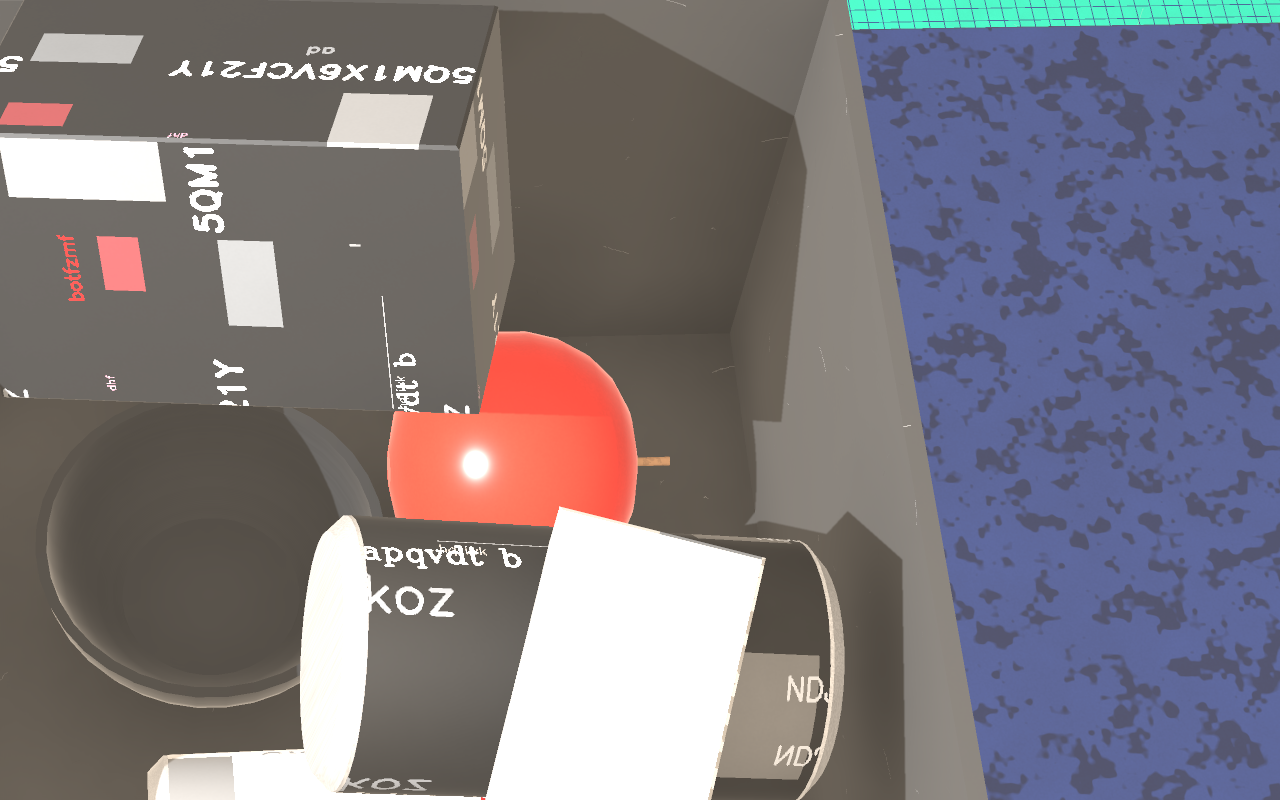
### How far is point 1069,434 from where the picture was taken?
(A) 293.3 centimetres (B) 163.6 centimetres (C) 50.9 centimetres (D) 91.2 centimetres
D

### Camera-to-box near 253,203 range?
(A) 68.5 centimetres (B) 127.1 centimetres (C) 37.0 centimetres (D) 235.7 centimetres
A

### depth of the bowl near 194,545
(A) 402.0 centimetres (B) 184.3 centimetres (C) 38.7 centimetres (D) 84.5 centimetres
D

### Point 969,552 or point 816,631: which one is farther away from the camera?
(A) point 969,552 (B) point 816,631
A

